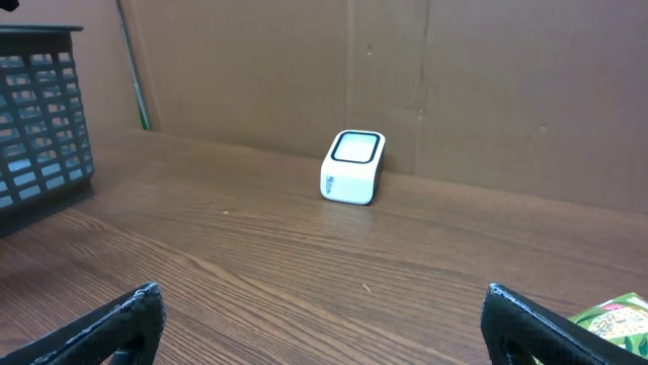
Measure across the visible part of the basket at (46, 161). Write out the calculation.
Physical size ≈ 25.6 cm
Opposite edges: (47, 25), (47, 197)
Size in the image = 197 − 25 = 172 px
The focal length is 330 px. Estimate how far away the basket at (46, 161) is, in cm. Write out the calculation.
Depth = focal length × physical size ÷ size in the image = 330 × 25.6 ÷ 172 = 49.1 cm
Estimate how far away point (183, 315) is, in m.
0.34
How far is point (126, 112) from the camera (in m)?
1.02
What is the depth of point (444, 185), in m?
0.61
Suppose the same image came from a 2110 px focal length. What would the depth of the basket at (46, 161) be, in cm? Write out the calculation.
Depth = focal length × physical size ÷ size in the image = 2110 × 25.6 ÷ 172 = 314.0 cm
